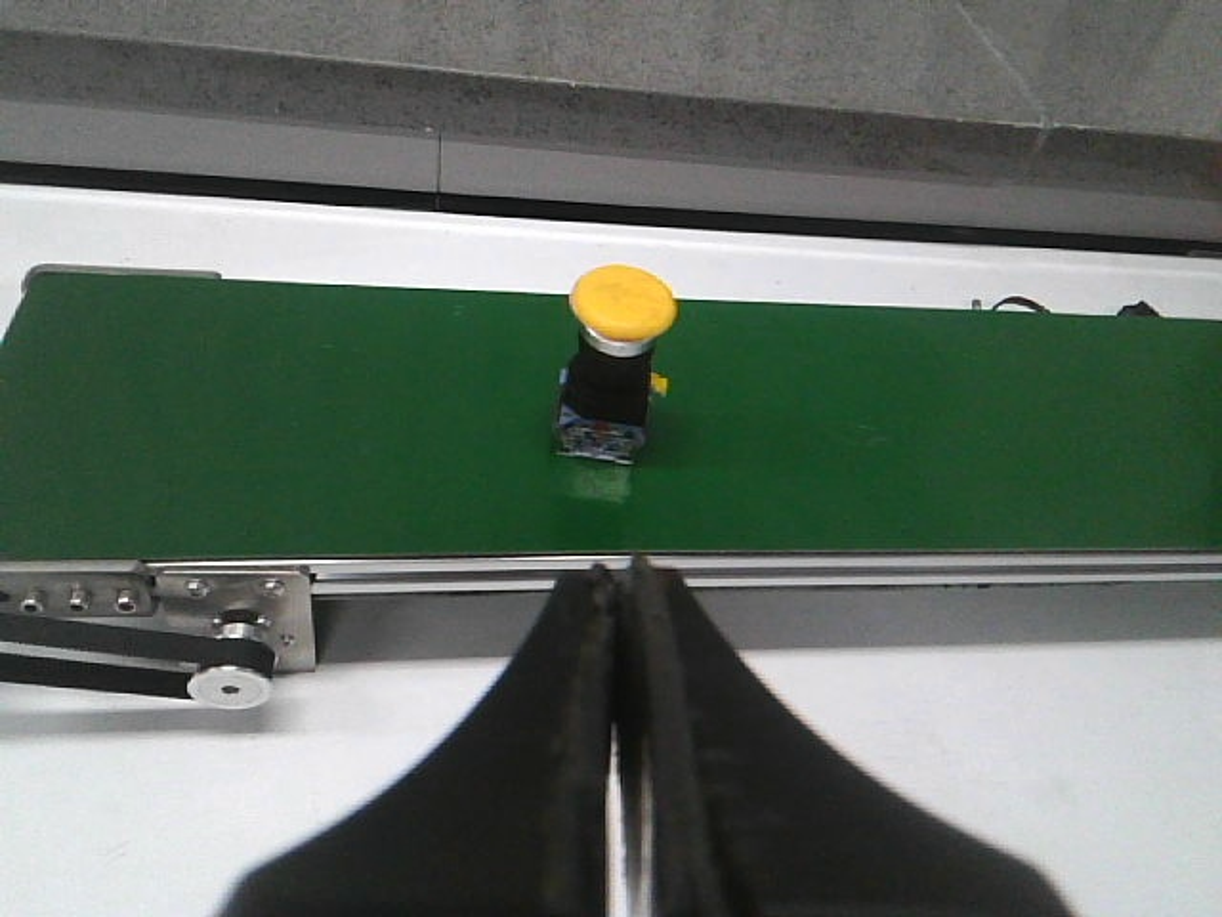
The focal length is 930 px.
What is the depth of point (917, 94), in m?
0.585
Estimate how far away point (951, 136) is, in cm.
58.0
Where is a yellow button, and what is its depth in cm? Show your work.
Location: (625, 304)
Edges: (571, 303), (676, 303)
Size in pixels = 676 - 571 = 105 px
True size ≈ 3.7 cm
Distance = focal length * true size / size in pixels = 930 * 3.7 / 105 = 32.8 cm
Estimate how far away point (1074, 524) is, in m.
0.384
